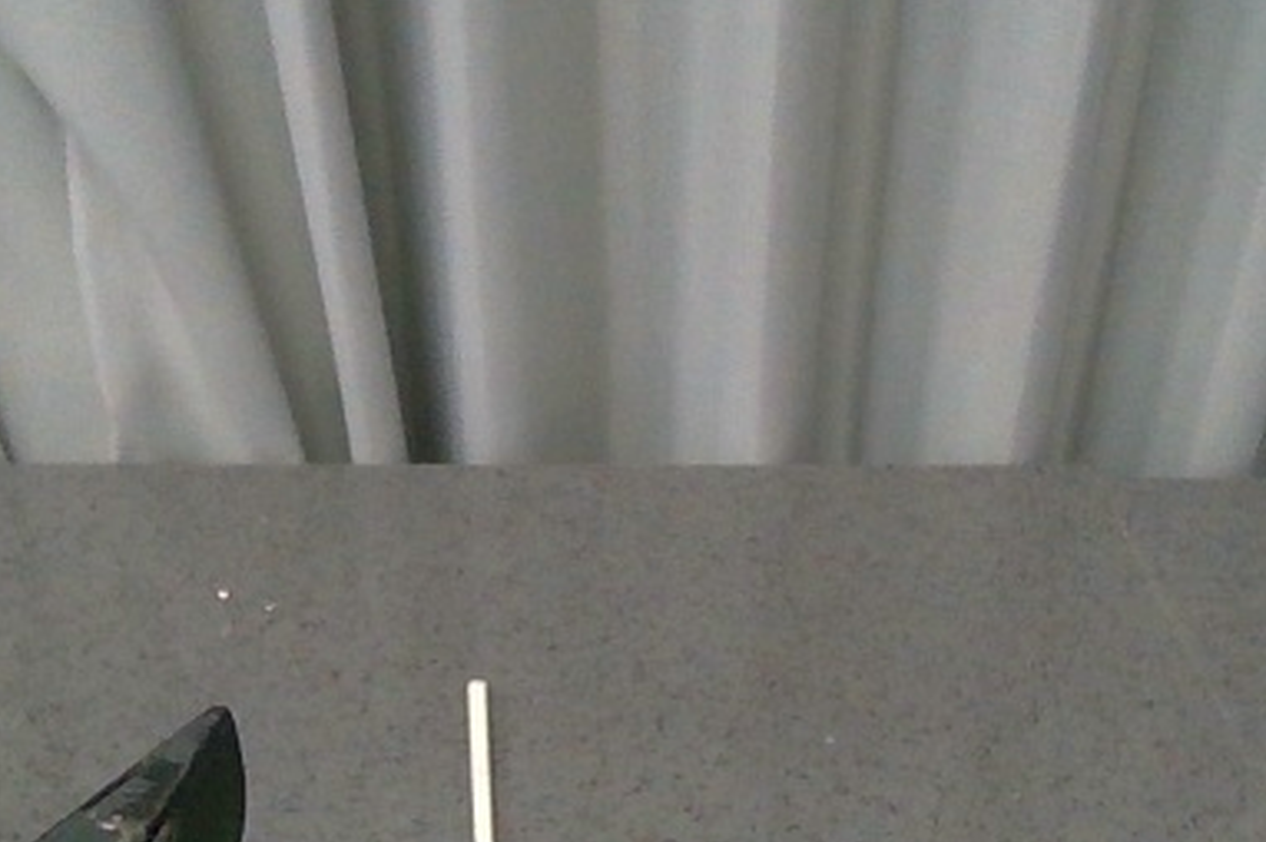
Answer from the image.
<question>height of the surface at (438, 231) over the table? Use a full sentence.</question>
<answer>Measured up from the table, the surface at (438, 231) is at 12.1 centimetres.</answer>
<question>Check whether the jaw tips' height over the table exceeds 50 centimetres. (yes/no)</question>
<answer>No</answer>
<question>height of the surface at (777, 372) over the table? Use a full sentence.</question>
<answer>The surface at (777, 372) is 4.5 centimetres above the table.</answer>
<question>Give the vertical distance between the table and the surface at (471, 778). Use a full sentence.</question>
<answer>Relative to the table, the height of the surface at (471, 778) is 0.0 centimetres.</answer>
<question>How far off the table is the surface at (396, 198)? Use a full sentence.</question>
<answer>Relative to the table, the height of the surface at (396, 198) is 13.1 centimetres.</answer>
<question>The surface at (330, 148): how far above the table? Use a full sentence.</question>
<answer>Measured up from the table, the surface at (330, 148) is at 17.0 centimetres.</answer>
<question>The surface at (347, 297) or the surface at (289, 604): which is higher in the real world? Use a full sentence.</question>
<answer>Of the surface at (347, 297) and the surface at (289, 604), the surface at (347, 297) is higher.</answer>
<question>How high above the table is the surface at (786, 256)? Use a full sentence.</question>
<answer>Measured up from the table, the surface at (786, 256) is at 11.1 centimetres.</answer>
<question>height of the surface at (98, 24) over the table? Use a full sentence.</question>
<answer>The surface at (98, 24) is 23.1 centimetres above the table.</answer>
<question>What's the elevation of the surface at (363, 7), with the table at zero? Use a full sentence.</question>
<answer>Measured up from the table, the surface at (363, 7) is at 22.6 centimetres.</answer>
